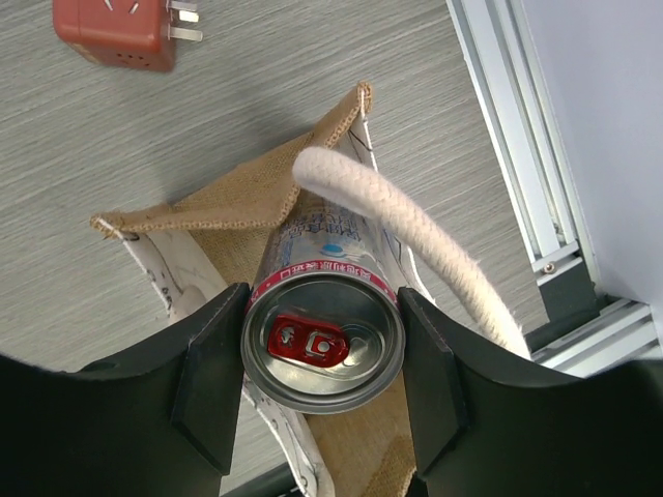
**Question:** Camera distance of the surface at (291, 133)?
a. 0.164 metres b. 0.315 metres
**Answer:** b. 0.315 metres

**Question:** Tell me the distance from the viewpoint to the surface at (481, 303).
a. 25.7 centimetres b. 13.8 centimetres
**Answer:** b. 13.8 centimetres

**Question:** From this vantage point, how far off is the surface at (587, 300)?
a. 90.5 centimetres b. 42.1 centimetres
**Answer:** b. 42.1 centimetres

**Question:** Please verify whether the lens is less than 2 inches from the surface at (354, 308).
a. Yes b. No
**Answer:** b. No

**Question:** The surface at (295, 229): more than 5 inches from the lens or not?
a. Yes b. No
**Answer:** a. Yes

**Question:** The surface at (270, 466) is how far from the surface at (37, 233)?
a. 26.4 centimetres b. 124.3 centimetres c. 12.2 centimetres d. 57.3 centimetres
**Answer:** a. 26.4 centimetres

